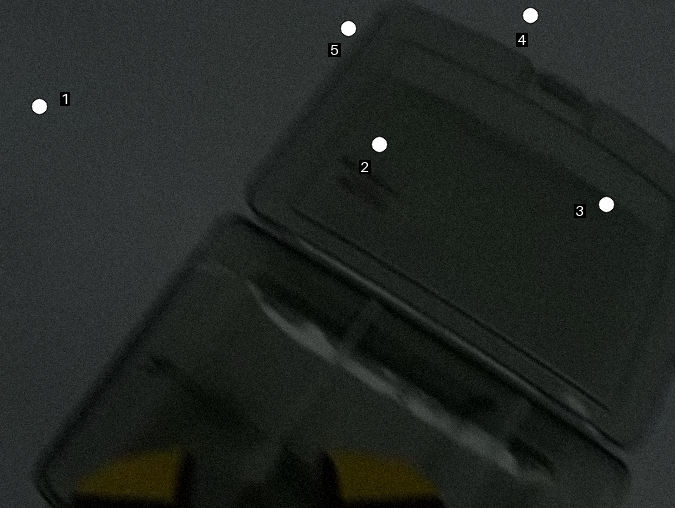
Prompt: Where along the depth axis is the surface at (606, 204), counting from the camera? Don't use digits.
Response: one hundred forty-nine millimetres

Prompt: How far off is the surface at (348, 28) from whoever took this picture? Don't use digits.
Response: two hundred thirty-three millimetres

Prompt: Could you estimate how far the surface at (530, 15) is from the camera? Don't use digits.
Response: two hundred forty millimetres

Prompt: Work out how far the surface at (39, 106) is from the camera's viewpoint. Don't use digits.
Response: two hundred twenty-two millimetres

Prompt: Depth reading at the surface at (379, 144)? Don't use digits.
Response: one hundred fifty-nine millimetres

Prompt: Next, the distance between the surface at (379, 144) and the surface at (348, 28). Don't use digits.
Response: one hundred sixteen millimetres

